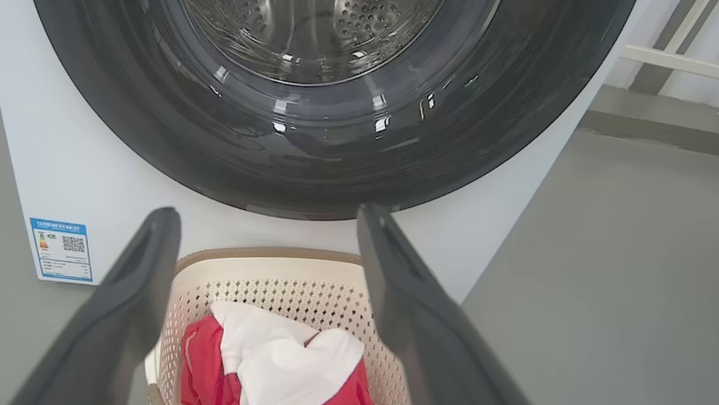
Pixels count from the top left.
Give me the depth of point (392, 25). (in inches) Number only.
18.3
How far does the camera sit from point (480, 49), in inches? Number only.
18.4
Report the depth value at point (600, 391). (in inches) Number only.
32.7
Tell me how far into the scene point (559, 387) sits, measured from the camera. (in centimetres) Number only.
80.1
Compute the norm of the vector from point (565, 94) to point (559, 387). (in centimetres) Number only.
54.0
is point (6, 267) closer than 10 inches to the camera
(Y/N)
N.
